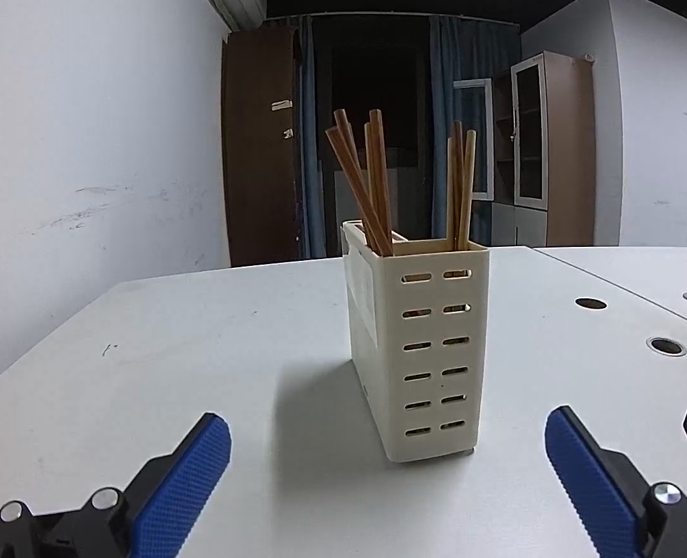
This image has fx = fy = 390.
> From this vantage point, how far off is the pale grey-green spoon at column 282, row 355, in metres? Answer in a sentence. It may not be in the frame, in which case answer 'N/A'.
N/A
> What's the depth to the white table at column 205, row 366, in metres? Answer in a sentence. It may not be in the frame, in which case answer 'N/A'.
The distance between the lens and the white table at column 205, row 366 is 0.48 m.
